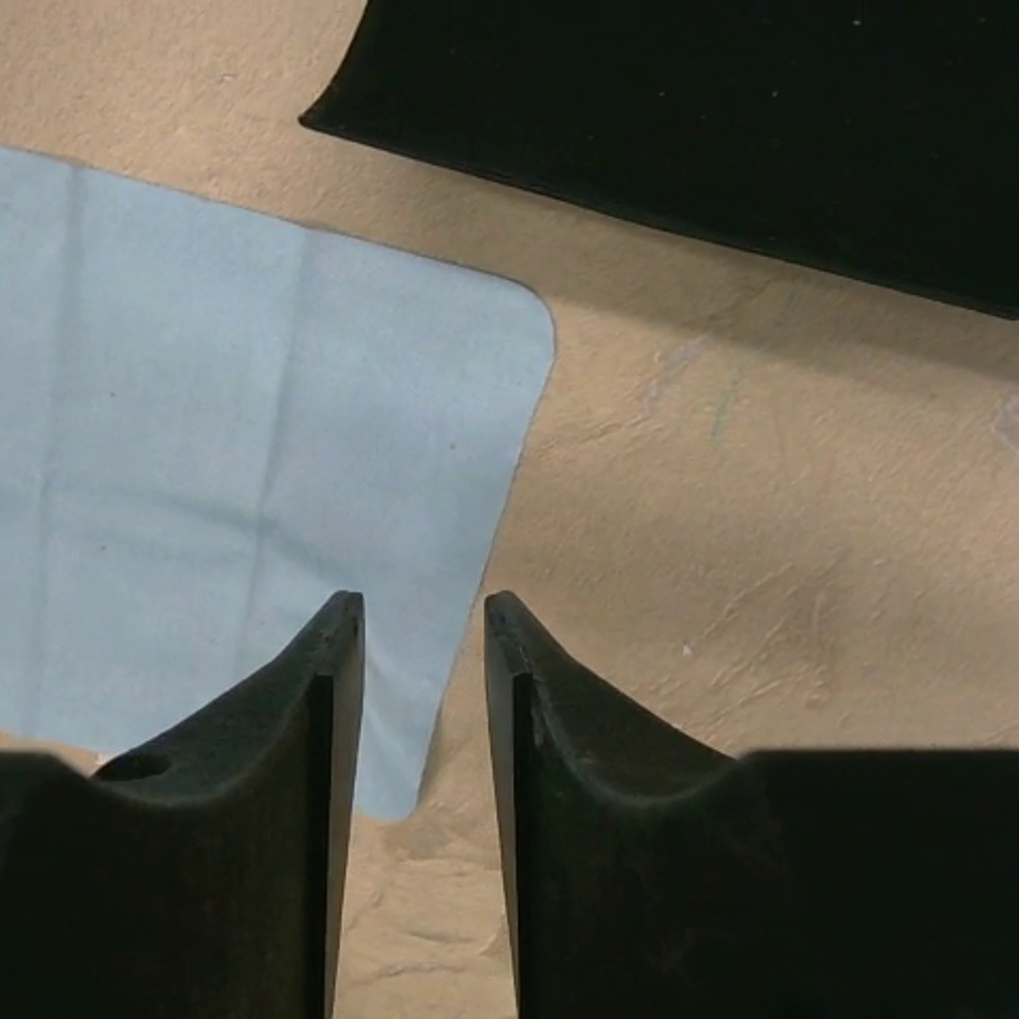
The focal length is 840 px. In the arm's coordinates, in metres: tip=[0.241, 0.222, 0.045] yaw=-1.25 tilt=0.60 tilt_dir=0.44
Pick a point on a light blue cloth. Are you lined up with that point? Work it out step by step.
Light blue cloth: pixel (177, 415)
Where the gripper would land if lowered vertically: (438, 545)
Gap right in the picture ≈ -0.056 m
Gap up in the picture ≈ 0.029 m
Picture right, in the arm's axes = (cos(yaw), sin(yaw)) = (cos(-1.25), sin(-1.25)) = (0.315, -0.949)
Picture up, in the arm's axes = (-sin(yaw), cos(yaw)) = (0.949, 0.315)
Move = gap right × picture right + gap up × picture up = -0.056 × (0.315, -0.949) + 0.029 × (0.949, 0.315) = (0.010, 0.062) m
Target = tip + move = (0.241, 0.222) + (0.010, 0.062) = (0.251, 0.284) m
Length of the move = √(0.010² + 0.062²) = 0.063 m
Lined up (within 0.02 m)? 0.063 ≥ 0.02, so no
